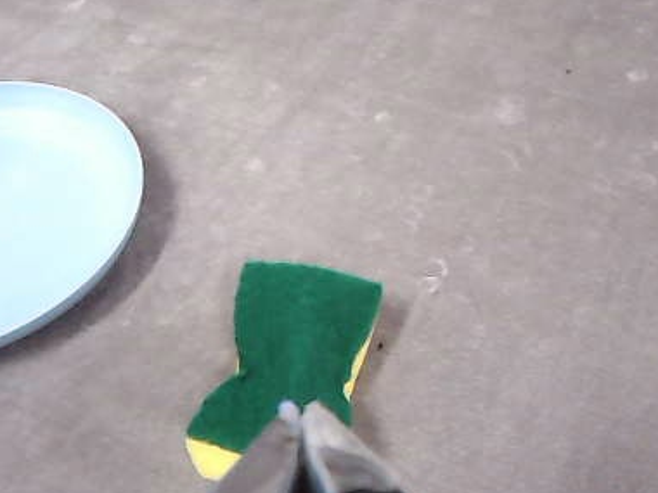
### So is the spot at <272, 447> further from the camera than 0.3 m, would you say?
no

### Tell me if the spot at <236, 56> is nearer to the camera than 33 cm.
no

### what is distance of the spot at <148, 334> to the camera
approximately 38 cm

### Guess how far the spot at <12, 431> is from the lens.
approximately 35 cm

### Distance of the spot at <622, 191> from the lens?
approximately 44 cm

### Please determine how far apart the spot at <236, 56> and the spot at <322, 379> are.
approximately 28 cm

